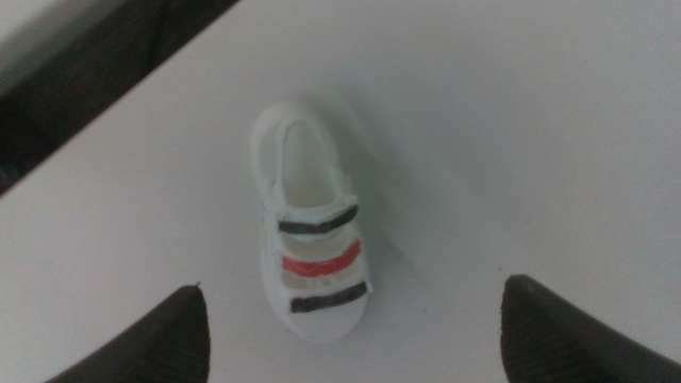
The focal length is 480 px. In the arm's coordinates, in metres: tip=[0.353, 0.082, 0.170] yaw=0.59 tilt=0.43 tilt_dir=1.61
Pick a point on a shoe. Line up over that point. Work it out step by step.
Shoe: at (311, 239)
Where the gripper would land: (291, 245)
Offset right in the image ≈ 0.010 m
Offset up in the image ≈ 0.002 m
Image right, in the arm's axes = (cos(yaw), sin(yaw)) = (cos(0.59), sin(0.59)) = (0.831, 0.556)
Image up, in the arm's axes = (-sin(yaw), cos(yaw)) = (-0.556, 0.831)
Move = offset right × image right + offset up × image up = 0.010 × (0.831, 0.556) + 0.002 × (-0.556, 0.831) = (0.007, 0.007) m
Goal = tip + move = (0.353, 0.082) + (0.007, 0.007) = (0.360, 0.089) m
Distance to move = √(0.007² + 0.007²) = 0.010 m
Already lined up (within 0.02 m)? 0.010 < 0.02, so yes
